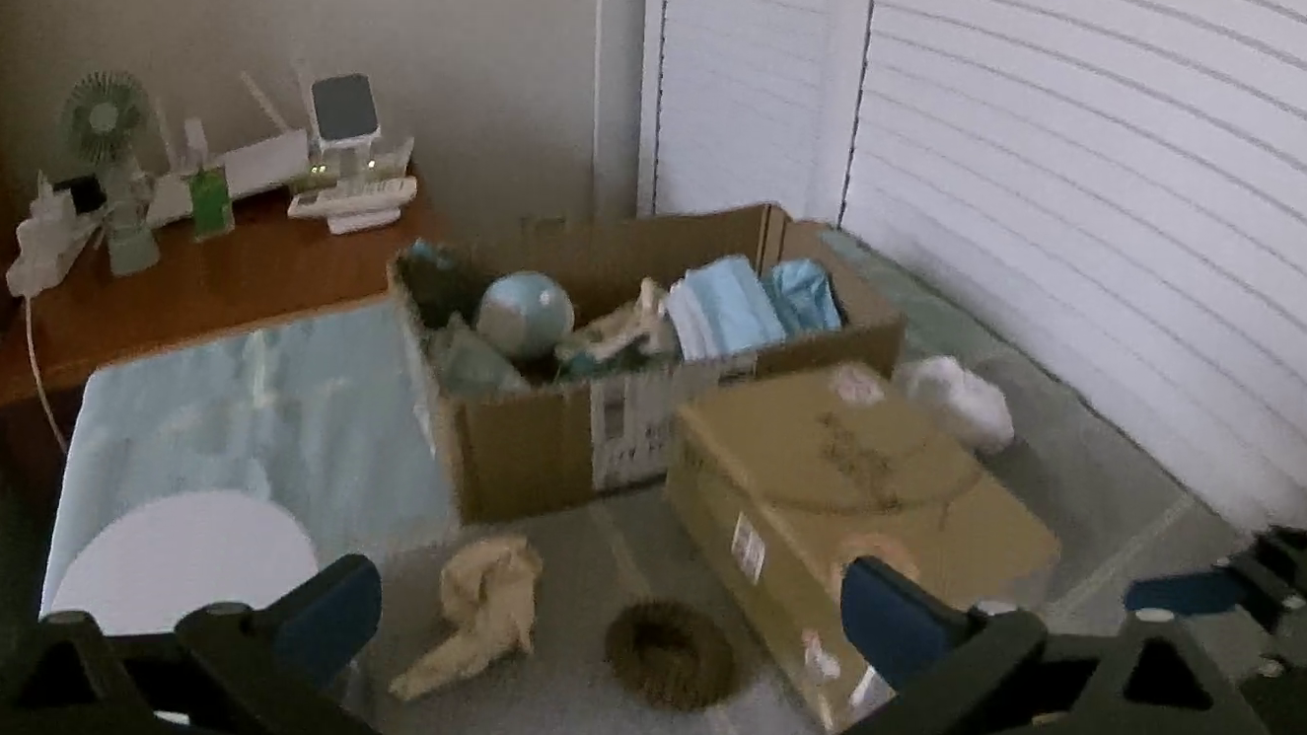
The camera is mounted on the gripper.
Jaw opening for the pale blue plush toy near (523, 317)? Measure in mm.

44 millimeters.

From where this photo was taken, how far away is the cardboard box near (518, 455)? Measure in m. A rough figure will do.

0.29 meters.

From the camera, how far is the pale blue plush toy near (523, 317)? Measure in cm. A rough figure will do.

36 centimeters.

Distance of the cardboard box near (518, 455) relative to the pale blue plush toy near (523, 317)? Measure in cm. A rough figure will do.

9 centimeters.

